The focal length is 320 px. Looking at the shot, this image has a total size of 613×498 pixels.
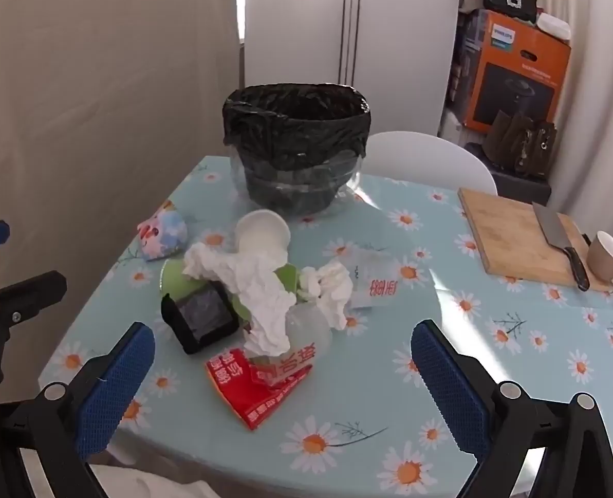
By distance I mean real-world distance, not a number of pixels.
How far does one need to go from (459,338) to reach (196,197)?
51.0 cm

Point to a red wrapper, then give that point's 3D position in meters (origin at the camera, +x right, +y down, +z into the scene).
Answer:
(260, 388), at (-0.046, 0.145, 0.303)

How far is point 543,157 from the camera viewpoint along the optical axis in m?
0.962

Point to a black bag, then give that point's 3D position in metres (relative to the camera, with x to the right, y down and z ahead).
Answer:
(296, 136), at (-0.012, -0.152, 0.409)

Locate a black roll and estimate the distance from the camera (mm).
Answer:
(201, 313), 329 mm

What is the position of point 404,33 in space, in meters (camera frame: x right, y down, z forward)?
(0.467, -0.964, 1.142)

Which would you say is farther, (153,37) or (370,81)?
(370,81)

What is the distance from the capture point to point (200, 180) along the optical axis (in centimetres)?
62.1

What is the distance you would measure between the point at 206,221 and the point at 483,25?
1.236 m

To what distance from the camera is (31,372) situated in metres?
0.420

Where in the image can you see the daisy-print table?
[524,361]

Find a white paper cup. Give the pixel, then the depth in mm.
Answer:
(263,231), 390 mm

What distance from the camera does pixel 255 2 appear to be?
3.678ft

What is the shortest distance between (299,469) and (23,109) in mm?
664

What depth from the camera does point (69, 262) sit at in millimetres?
540

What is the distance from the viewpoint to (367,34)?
3.857ft

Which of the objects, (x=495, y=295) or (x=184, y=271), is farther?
(x=495, y=295)

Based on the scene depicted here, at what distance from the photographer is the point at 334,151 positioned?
42.7 centimetres

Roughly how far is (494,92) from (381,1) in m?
0.630

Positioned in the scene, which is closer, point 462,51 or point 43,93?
point 43,93

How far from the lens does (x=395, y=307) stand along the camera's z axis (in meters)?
0.416

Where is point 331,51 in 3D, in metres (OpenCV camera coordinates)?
(0.134, -0.910, 1.257)
